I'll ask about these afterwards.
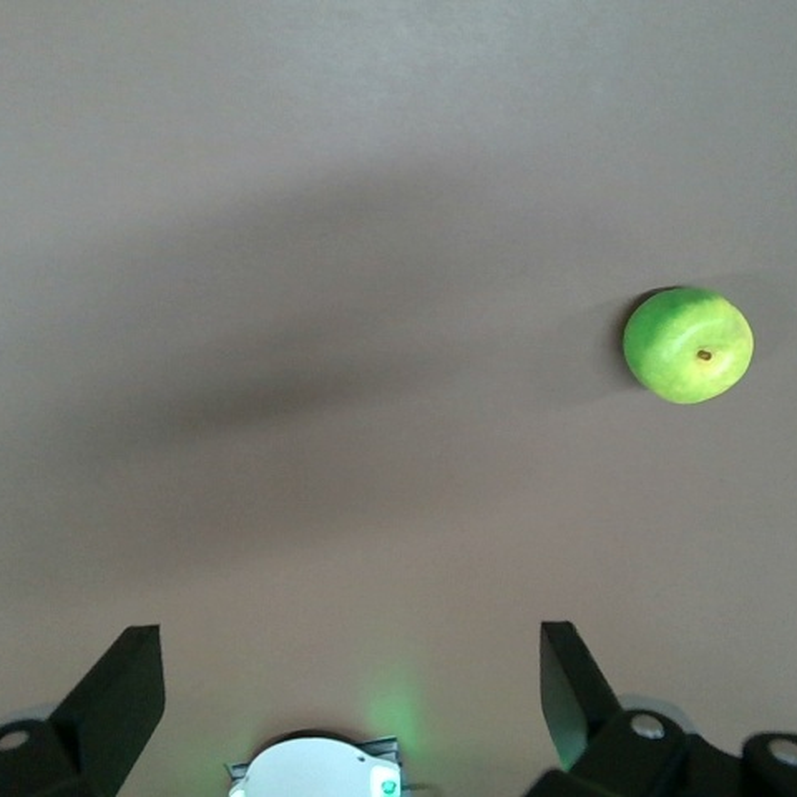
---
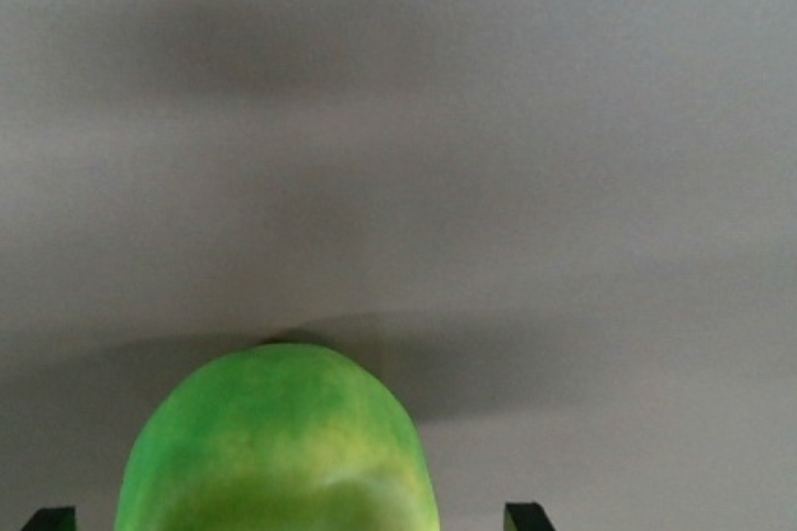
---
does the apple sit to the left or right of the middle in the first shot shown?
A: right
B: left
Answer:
A: right
